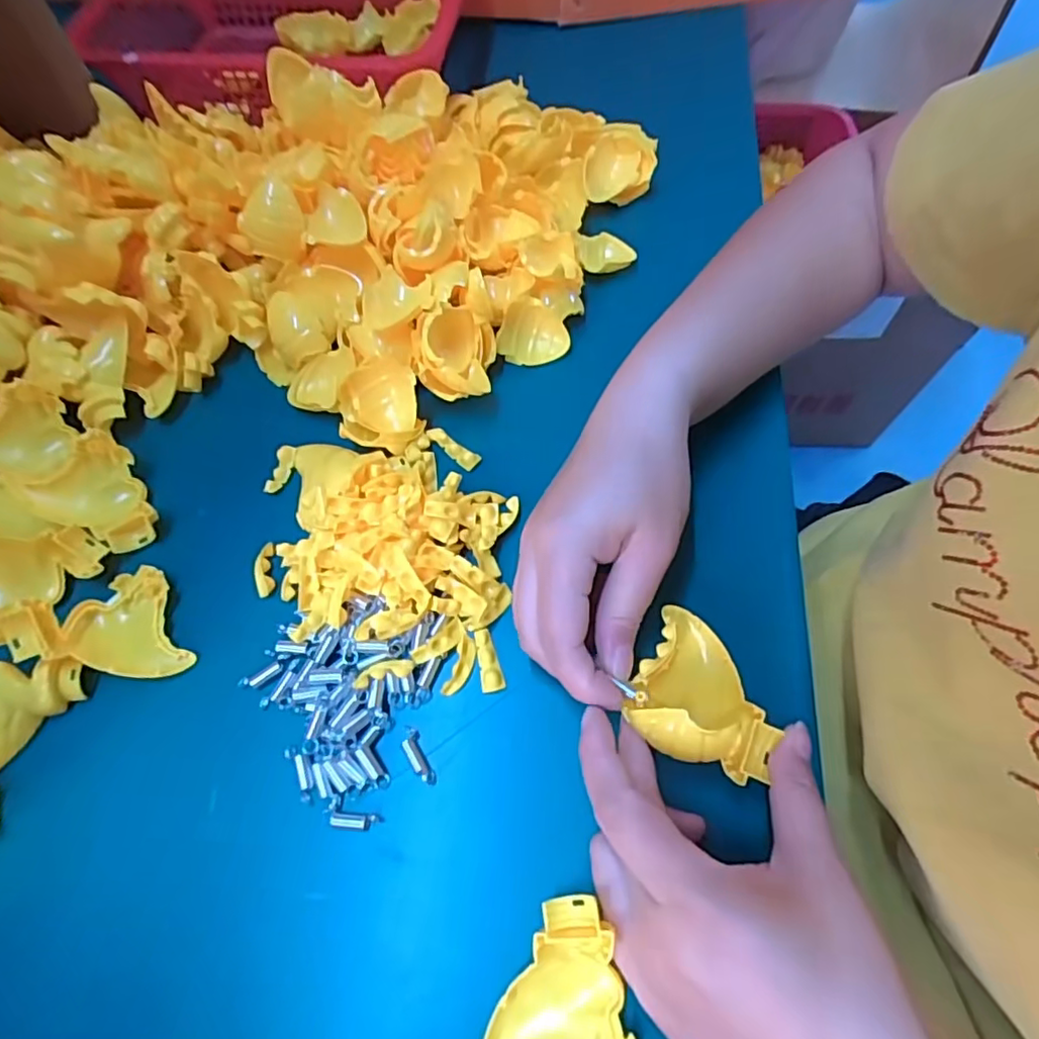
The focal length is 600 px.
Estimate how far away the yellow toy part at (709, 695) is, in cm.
26.7
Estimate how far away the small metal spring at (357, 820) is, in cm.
26.7
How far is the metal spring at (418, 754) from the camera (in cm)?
27.9
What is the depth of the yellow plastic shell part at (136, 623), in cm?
30.2
